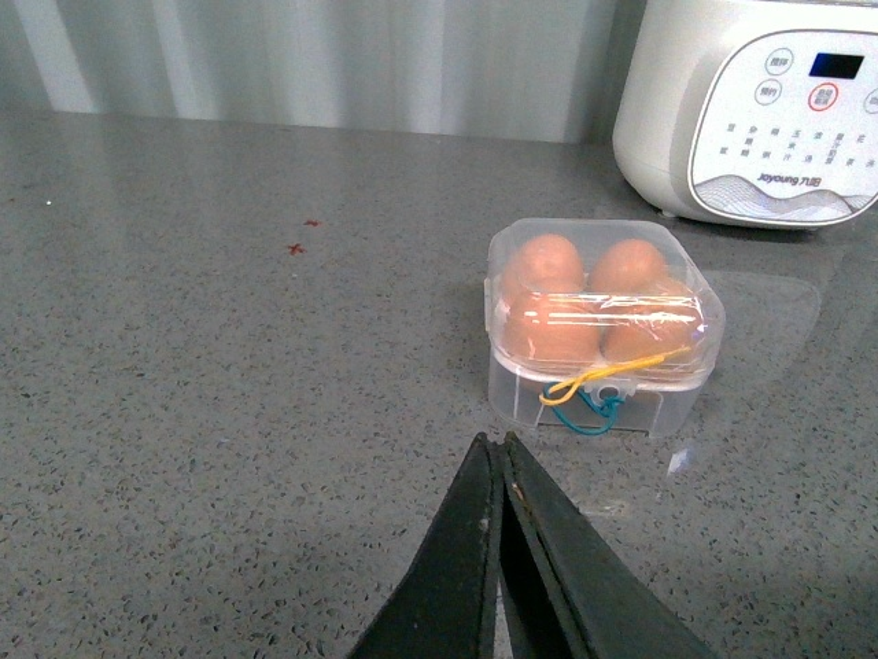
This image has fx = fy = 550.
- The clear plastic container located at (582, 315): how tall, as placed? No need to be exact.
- I'd say 7 cm.
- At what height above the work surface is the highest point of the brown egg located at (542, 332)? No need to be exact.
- It reaches 6 cm.
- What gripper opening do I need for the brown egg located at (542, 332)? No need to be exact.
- 4 cm
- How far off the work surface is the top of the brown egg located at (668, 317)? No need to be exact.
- It reaches 7 cm.
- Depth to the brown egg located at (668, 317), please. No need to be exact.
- Somewhere near 22 cm.
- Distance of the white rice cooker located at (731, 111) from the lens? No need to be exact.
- Looks like 39 cm.
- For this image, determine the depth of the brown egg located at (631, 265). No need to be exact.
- Approximately 27 cm.
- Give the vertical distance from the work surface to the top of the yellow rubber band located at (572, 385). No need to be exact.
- Its top is 4 cm up.
